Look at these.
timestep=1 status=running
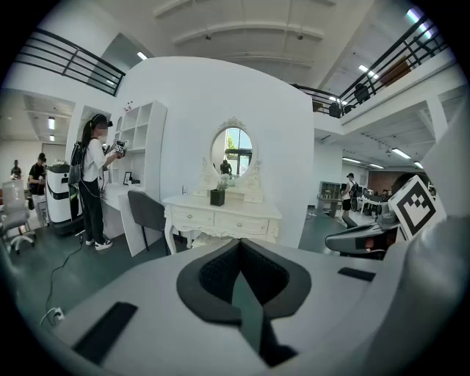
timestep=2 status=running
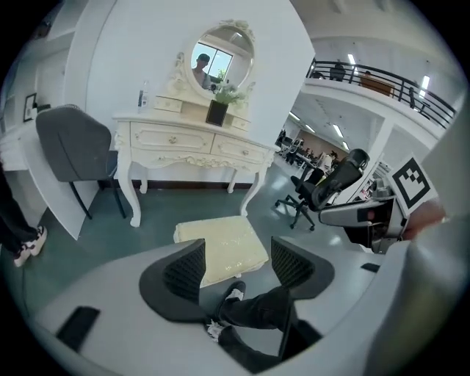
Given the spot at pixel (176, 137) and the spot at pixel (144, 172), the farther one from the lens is the spot at pixel (144, 172).
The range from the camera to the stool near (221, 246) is 0.400 m.
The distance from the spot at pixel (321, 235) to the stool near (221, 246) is 1.717 m.
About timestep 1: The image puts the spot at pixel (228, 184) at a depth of 0.859 m.
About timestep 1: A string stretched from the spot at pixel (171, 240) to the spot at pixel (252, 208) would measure 0.839 m.
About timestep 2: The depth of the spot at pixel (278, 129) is 1.187 m.
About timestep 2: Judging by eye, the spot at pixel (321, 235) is 1.356 m from the camera.
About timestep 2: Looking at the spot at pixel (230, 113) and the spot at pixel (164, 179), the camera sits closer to the spot at pixel (230, 113).
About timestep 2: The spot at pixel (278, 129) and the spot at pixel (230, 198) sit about 1.003 m from each other.
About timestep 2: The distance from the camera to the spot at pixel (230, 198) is 1.303 m.
